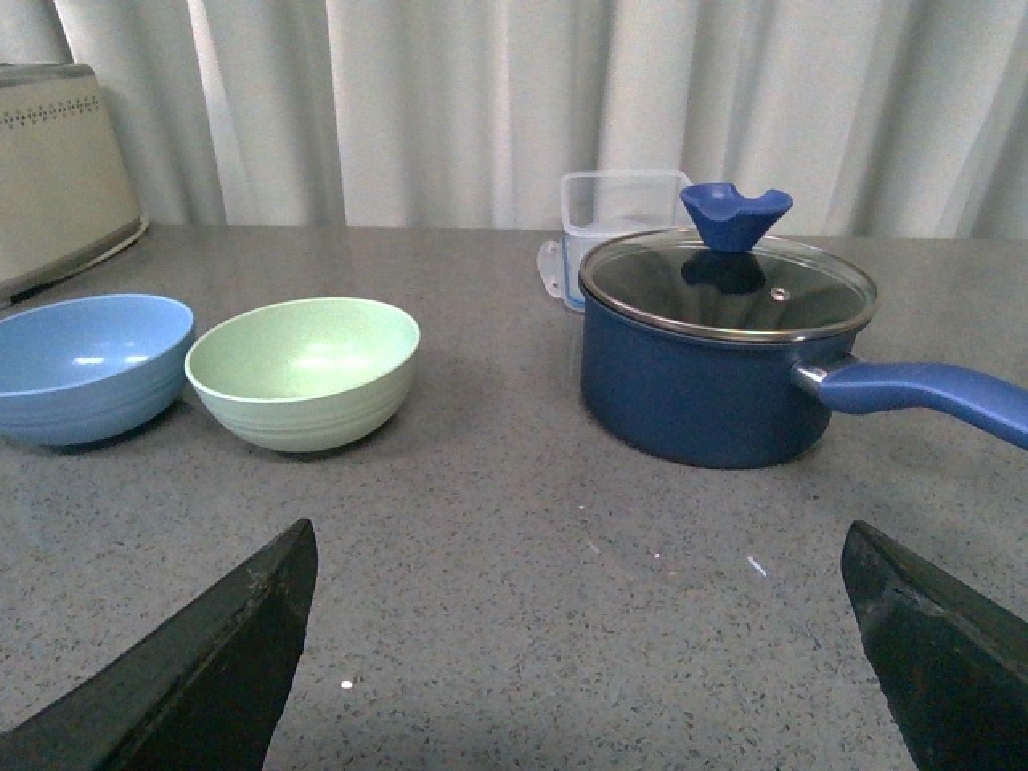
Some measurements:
Which one is farther, camera-wise: the blue bowl at column 81, row 365 or the navy lidded pot?
blue bowl
How much is the distance from the navy lidded pot at column 723, row 362 to the blue bowl at column 81, row 365? (Unit: m)
0.410
I'm curious how wide the green bowl at column 304, row 371 is. (Unit: m)
0.123
